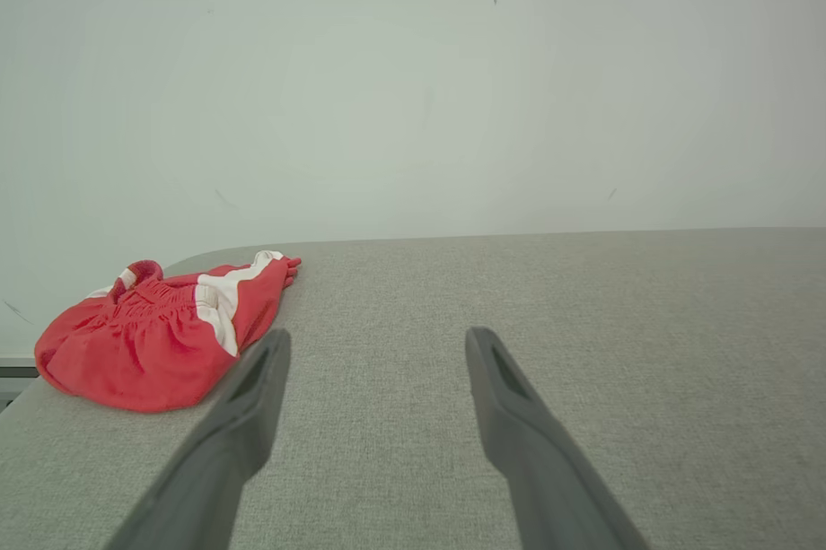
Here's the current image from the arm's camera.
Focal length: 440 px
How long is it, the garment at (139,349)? ~18.7 cm
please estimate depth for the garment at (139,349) ~29.1 cm
